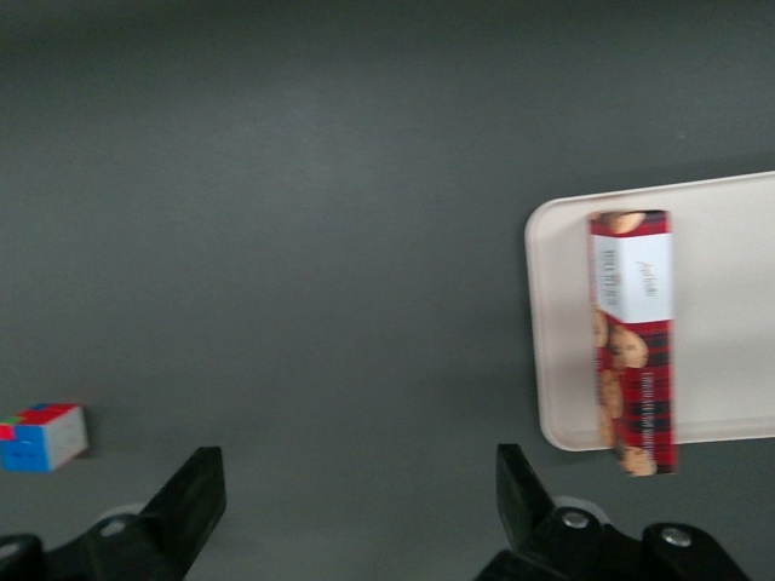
Q: With 0.2 m more along my pointing direction, would I still be short of the tray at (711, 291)?
A: Yes.
Q: In the image from the wrist camera, what shift lines the gripper up on the tray?
A: 0.331 m to the right and 0.008 m up in the end effector's frame.
